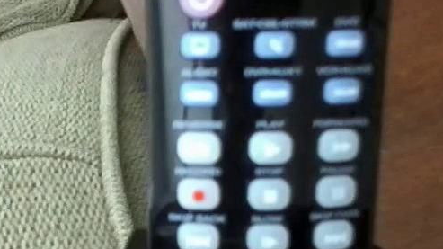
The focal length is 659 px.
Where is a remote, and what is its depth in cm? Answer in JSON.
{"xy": [269, 139], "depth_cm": 13.4}
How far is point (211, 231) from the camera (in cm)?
14.0
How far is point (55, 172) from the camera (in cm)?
26.4
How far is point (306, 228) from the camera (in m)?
0.14
